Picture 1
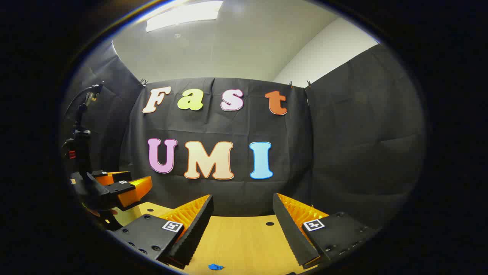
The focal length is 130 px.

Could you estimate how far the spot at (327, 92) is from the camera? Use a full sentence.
The camera is separated from the spot at (327, 92) by 29.2 inches.
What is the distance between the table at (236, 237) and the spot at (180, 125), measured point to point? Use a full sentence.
The real-world distance between the table at (236, 237) and the spot at (180, 125) is approximately 37.8 inches.
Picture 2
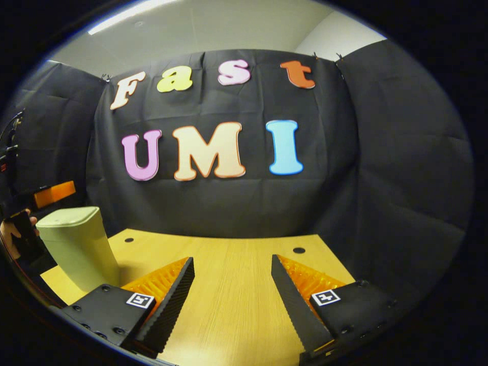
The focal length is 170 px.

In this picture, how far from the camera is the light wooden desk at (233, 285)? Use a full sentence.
The light wooden desk at (233, 285) lies at roughly 16.5 inches from the camera.
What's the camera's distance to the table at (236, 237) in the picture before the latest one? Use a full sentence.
From where the picture was taken, the table at (236, 237) in the picture before the latest one is about 20.9 inches away.
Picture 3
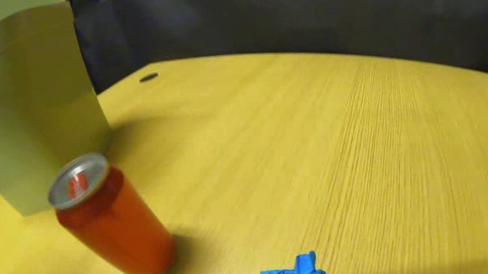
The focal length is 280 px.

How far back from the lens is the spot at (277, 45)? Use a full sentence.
From the look of it, the spot at (277, 45) is 26.9 inches from the camera.
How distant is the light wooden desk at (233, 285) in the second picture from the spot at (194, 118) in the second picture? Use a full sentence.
From the spot at (194, 118) in the second picture to the light wooden desk at (233, 285) in the second picture it is 33.2 inches.
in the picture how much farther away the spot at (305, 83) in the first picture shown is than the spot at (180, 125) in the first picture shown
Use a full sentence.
The spot at (305, 83) in the first picture shown sits deeper in the scene than the spot at (180, 125) in the first picture shown, by 9.4 inches.
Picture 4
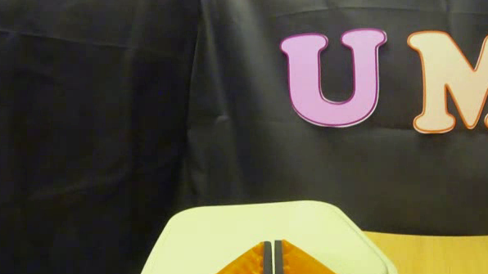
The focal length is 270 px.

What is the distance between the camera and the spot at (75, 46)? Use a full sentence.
In this image, the depth of the spot at (75, 46) is roughly 19.5 inches.
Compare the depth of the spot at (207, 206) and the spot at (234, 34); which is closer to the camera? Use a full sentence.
Looking at the spot at (207, 206) and the spot at (234, 34), what sits nearer the lens is the spot at (234, 34).
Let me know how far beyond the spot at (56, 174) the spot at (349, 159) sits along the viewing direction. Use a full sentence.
From the camera, the spot at (349, 159) is more distant than the spot at (56, 174) by 7.1 inches.
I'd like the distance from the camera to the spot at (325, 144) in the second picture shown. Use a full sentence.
The spot at (325, 144) in the second picture shown appears at a camera distance of 28.8 inches.
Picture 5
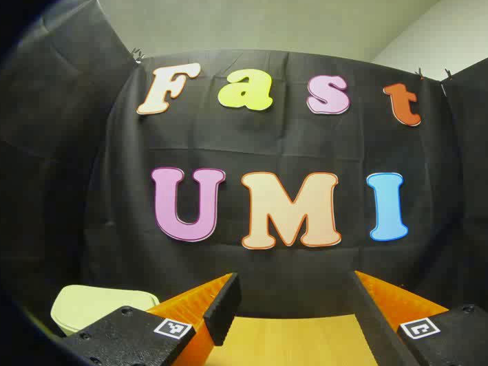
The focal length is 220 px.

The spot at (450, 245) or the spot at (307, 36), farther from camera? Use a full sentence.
Depth comparison of the spot at (450, 245) and the spot at (307, 36): the farther is the spot at (307, 36).
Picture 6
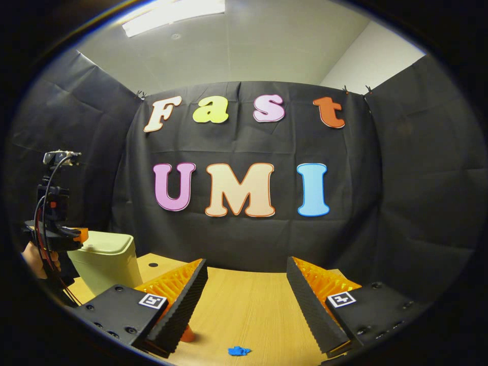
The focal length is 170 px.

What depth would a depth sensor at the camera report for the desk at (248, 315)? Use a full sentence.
The desk at (248, 315) is at a depth of 15.2 inches.
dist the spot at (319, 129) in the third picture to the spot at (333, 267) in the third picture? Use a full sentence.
A string stretched from the spot at (319, 129) in the third picture to the spot at (333, 267) in the third picture would measure 8.1 inches.
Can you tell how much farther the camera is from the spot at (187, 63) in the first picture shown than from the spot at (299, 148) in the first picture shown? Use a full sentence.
Along the optical axis, the spot at (187, 63) in the first picture shown is offset behind the spot at (299, 148) in the first picture shown by 24.7 inches.
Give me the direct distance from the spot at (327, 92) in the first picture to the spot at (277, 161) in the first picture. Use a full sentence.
The distance separating the spot at (327, 92) in the first picture and the spot at (277, 161) in the first picture is roughly 30.8 inches.
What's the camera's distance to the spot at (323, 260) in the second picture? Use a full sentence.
The z-distance from the camera to the spot at (323, 260) in the second picture is 21.4 inches.
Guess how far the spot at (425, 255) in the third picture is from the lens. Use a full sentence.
The spot at (425, 255) in the third picture appears at a camera distance of 6.2 inches.
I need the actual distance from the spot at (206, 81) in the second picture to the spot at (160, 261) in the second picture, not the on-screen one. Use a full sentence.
The 3D distance between the spot at (206, 81) in the second picture and the spot at (160, 261) in the second picture comes to 41.6 inches.
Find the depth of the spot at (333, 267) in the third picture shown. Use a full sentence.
From the look of it, the spot at (333, 267) in the third picture shown is 6.8 inches from the camera.
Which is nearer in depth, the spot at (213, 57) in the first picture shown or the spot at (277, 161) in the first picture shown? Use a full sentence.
Of the spot at (213, 57) in the first picture shown and the spot at (277, 161) in the first picture shown, nearest the camera position is the spot at (277, 161) in the first picture shown.
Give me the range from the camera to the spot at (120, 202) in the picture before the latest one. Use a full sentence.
From where the picture was taken, the spot at (120, 202) in the picture before the latest one is about 31.8 inches away.
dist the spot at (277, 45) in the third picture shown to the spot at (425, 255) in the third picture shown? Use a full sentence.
The distance of the spot at (277, 45) in the third picture shown from the spot at (425, 255) in the third picture shown is about 25.4 inches.
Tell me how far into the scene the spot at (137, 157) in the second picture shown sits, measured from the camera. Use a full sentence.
The estimated depth of the spot at (137, 157) in the second picture shown from the camera is 30.7 inches.
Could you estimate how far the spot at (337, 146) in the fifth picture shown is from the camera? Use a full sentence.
The spot at (337, 146) in the fifth picture shown sits 28.3 inches from the camera.
